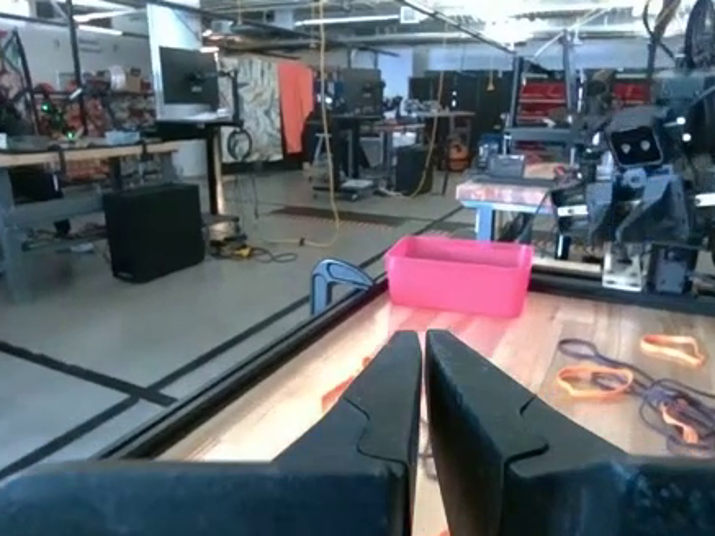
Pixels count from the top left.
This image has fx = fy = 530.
(1) Estimate the distance that separates pixel [157, 10] and pixel [660, 250]. I need it in metres.
Solution: 5.29 m.
(2) Pick the farther one: pixel [92, 373] or pixel [660, 250].
Solution: Pixel [92, 373].
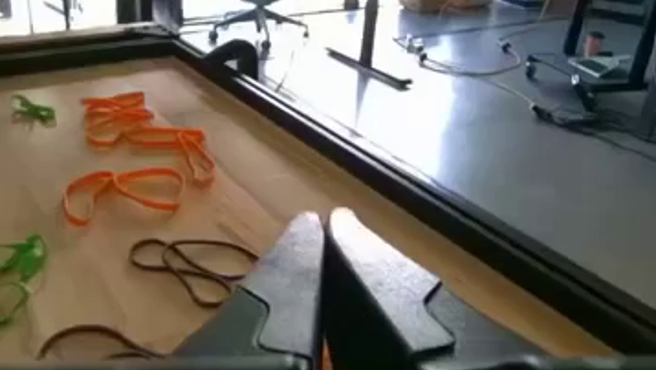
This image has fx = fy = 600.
(3) Estimate the distance that separates pixel [110, 33] and pixel [416, 233]. I need it in metres.
Solution: 0.55 m.
(4) Pick the farther one: pixel [499, 359] or pixel [110, 33].
Solution: Pixel [110, 33].
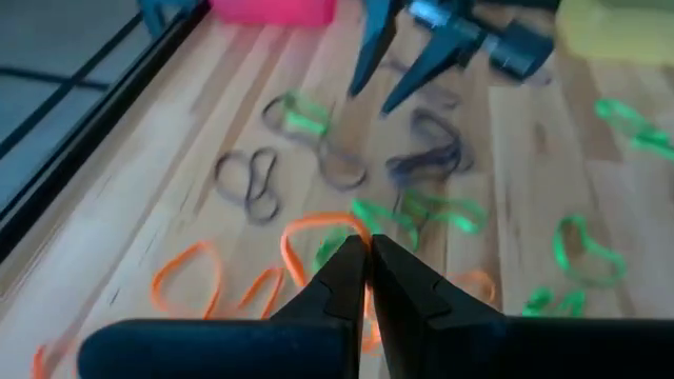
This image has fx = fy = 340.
(5) Estimate the distance that separates pixel [447, 59] and pixel [373, 175]. I need it in metres.
Solution: 0.13 m.
(6) Pick the farther one: pixel [504, 298] or pixel [466, 203].
Solution: Pixel [466, 203].
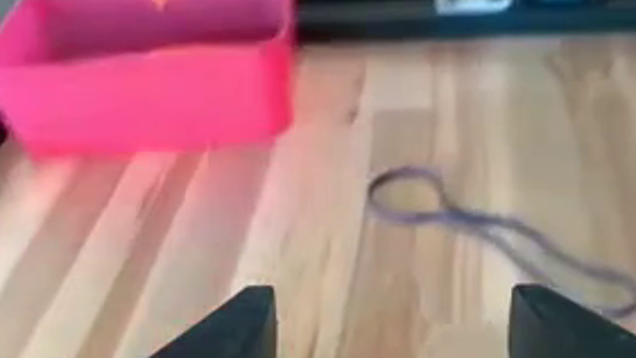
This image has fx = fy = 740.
(7) Estimate the distance that separates pixel [130, 41] and pixel [596, 84]. I need it in metres.
Solution: 0.31 m.
